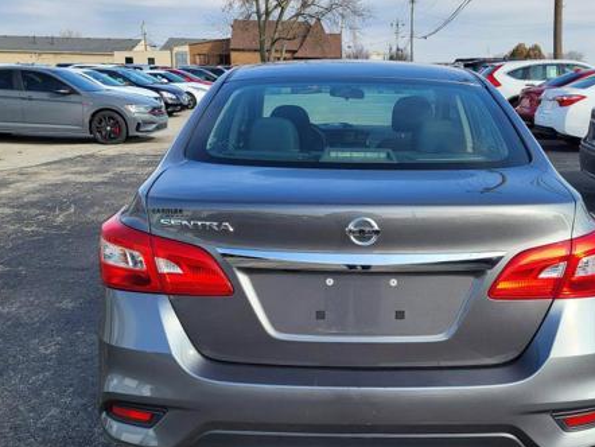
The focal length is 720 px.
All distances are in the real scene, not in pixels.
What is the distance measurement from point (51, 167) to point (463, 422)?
1060 cm

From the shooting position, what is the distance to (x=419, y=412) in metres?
2.11

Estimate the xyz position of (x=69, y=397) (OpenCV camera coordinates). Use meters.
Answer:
(-1.10, 0.84, 3.52)

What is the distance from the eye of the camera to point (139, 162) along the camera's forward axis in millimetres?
12160

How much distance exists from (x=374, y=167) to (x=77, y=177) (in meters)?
8.77

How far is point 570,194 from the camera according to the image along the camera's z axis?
2306 millimetres

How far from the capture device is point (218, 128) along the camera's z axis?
3.00 m

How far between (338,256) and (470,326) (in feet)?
1.51

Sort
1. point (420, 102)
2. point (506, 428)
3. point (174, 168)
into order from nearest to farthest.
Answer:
point (506, 428)
point (174, 168)
point (420, 102)

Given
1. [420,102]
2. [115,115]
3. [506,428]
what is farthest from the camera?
[115,115]

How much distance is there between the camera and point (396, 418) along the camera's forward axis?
83.1 inches

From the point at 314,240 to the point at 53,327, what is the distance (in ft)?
9.39

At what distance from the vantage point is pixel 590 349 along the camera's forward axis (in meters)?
2.19

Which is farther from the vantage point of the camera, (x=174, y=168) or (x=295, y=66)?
(x=295, y=66)

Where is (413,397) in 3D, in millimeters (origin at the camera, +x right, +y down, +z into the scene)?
(346, 518, 2106)

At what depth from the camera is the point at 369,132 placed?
3.17 m

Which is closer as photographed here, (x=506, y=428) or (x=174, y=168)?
(x=506, y=428)

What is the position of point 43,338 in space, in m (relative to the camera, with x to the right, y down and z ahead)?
(-1.48, 0.68, 4.30)

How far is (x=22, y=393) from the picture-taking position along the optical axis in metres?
3.59

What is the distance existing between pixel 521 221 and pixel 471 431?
653 mm

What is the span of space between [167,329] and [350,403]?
61 cm

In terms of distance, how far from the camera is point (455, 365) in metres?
2.18

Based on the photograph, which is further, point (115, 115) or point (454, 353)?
point (115, 115)
